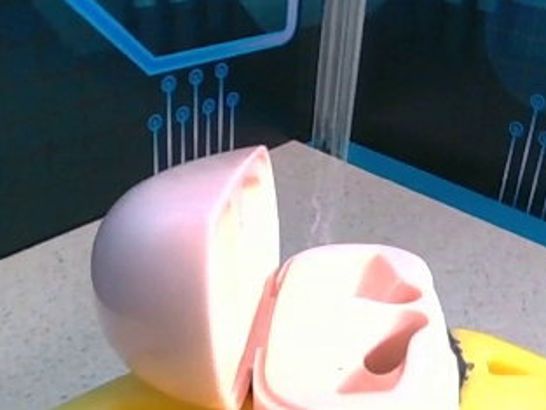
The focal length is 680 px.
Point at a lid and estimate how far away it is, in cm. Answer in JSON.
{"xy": [187, 245], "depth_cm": 6.6}
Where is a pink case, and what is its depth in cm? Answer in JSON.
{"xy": [335, 337], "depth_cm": 7.3}
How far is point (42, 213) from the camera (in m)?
0.635
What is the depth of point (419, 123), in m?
0.872
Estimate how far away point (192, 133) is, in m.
0.760
